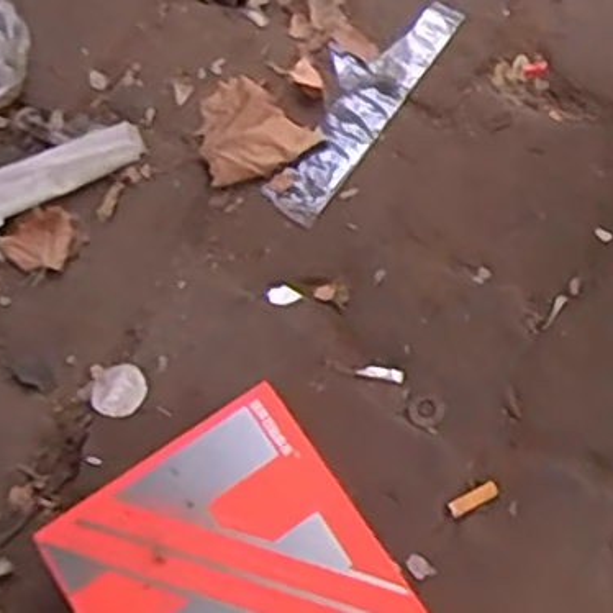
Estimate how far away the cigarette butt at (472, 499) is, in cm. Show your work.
Edge pixels: (449, 512), (497, 485)
Actual size: about 3.4 cm
Size in the image = sqrt((497 - 449)^2 + (512 - 485)^2) = 55 px
Focal length: about 990 px
Depth = focal length * actual size / size in the image = 990 * 3.4 / 55 = 61.2 cm
